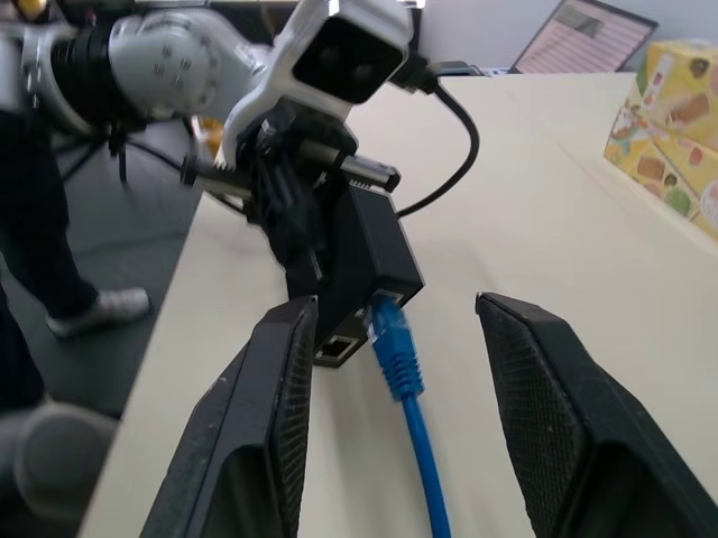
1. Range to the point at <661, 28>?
Roughly 29.8 inches from the viewpoint.
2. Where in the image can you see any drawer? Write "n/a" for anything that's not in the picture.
n/a
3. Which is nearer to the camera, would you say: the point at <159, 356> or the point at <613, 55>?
Should be the point at <159, 356>.
